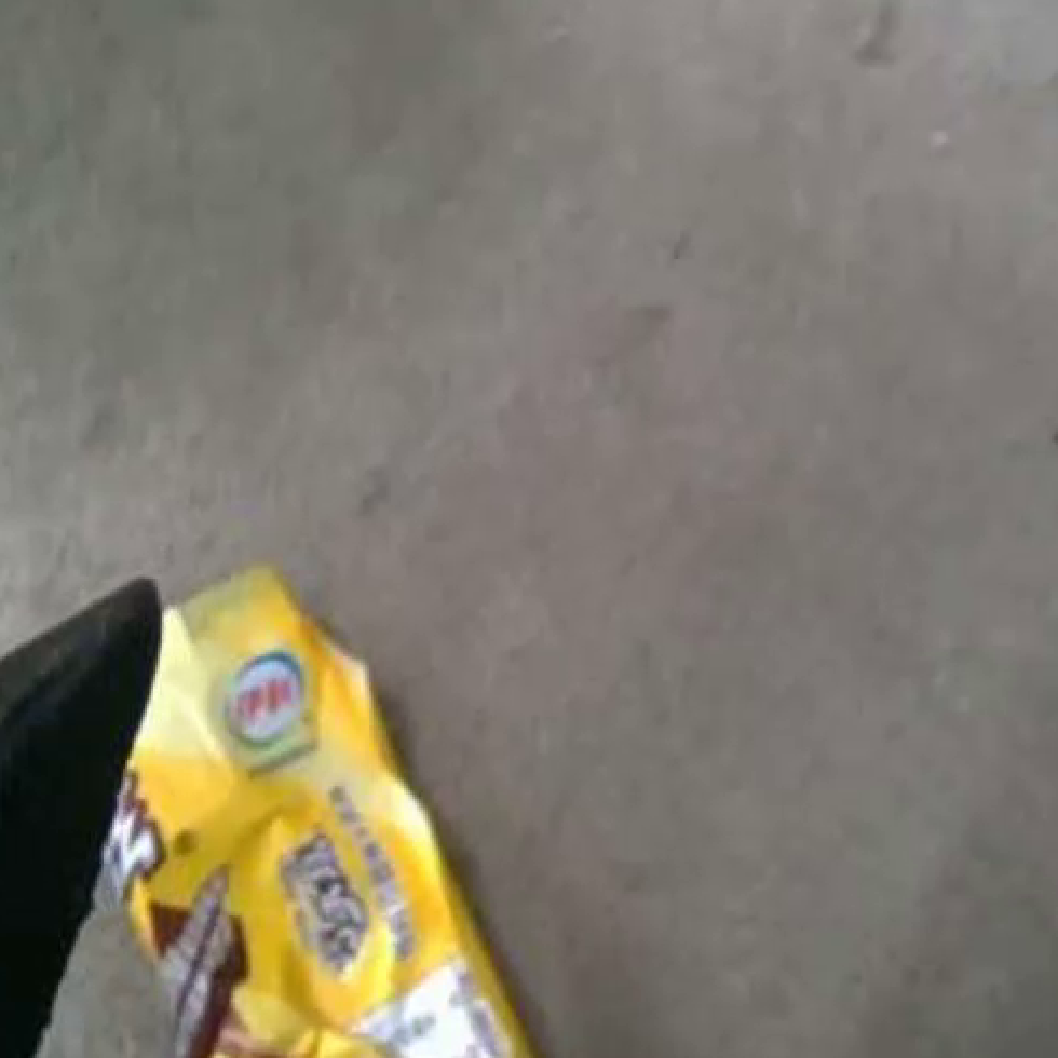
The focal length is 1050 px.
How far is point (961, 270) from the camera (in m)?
0.289
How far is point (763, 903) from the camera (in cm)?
24.6
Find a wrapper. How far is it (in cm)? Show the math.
Position in the image: (329, 953)
Edge pixels: (175, 1043), (472, 913)
Span in pixels = √((472 − 175)² + (1043 − 913)²) = 324 px
Physical span ≈ 6.7 cm
Distance = focal length × physical span / span in pixels = 1050 × 6.7 / 324 = 21.7 cm
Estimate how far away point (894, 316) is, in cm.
28.5
